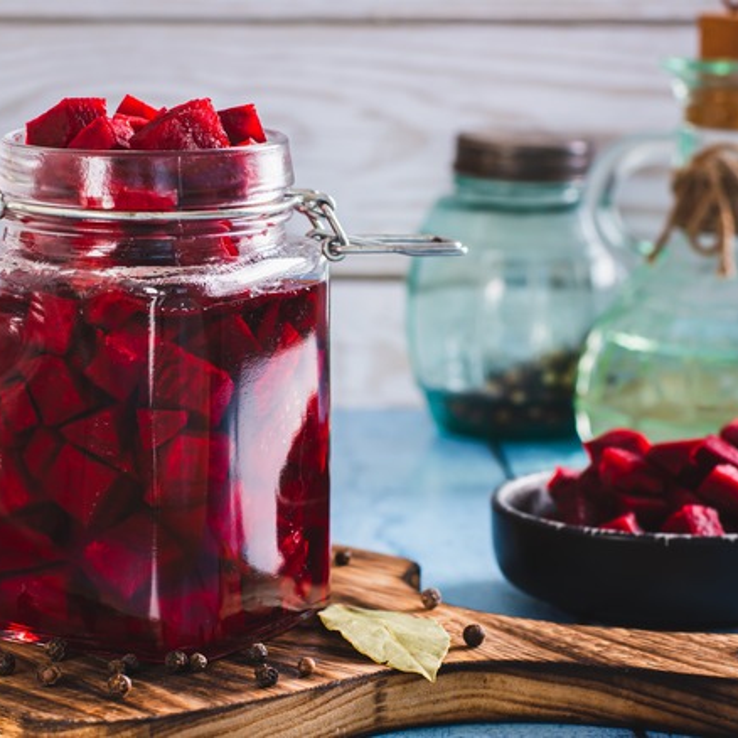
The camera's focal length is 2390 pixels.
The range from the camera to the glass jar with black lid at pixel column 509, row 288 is 942 millimetres.
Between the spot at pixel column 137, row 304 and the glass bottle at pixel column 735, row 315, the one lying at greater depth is the glass bottle at pixel column 735, row 315.
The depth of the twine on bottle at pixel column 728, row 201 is 860 millimetres.
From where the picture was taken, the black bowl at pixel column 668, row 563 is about 696 millimetres away.
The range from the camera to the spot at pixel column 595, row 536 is 702 millimetres.
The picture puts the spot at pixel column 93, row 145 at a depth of 646 millimetres.
